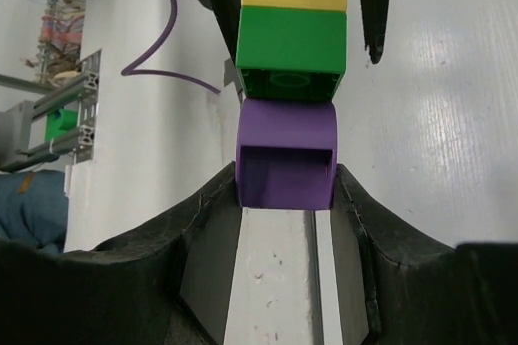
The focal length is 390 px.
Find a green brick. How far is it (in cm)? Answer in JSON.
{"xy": [290, 52], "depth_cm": 11.2}
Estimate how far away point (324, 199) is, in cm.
13.4
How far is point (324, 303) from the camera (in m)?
0.413
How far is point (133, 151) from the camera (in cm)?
69.5
